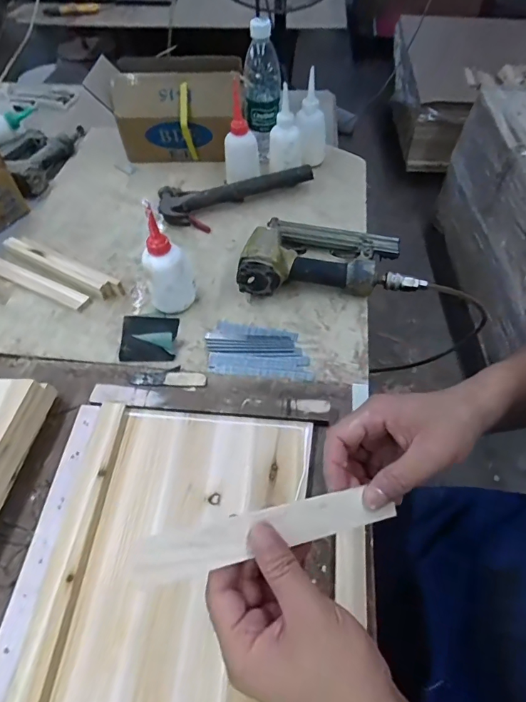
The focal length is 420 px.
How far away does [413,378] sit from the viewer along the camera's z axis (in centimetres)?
130.9

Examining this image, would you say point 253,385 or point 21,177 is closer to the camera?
point 253,385

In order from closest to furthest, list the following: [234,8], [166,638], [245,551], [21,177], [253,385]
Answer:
[245,551] < [166,638] < [253,385] < [21,177] < [234,8]

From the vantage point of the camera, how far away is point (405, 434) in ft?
1.09

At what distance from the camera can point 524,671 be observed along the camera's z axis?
14.10 inches

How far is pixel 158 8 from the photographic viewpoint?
154.1 centimetres

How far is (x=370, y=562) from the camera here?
40.3cm

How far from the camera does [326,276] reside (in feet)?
1.94

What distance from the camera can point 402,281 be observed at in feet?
1.91

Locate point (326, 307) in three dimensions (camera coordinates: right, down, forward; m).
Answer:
(0.093, -0.063, 0.605)

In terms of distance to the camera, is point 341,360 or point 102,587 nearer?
point 102,587

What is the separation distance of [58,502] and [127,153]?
67.0 cm

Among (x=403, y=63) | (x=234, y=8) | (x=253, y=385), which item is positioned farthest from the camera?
(x=403, y=63)

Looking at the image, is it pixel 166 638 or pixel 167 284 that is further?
pixel 167 284

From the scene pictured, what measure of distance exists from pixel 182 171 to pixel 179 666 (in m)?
0.75

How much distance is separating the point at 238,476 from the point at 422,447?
20.7cm

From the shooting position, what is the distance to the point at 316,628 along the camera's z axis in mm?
253

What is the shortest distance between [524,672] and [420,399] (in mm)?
253

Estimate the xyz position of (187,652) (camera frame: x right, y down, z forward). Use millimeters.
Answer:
(-64, 256, 362)

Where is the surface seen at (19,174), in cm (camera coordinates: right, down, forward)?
(-42.3, -30.8, 73.4)

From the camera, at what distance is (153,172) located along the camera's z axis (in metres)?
0.81

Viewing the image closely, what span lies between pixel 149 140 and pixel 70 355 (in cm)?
47.1

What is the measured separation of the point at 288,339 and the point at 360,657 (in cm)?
37.9
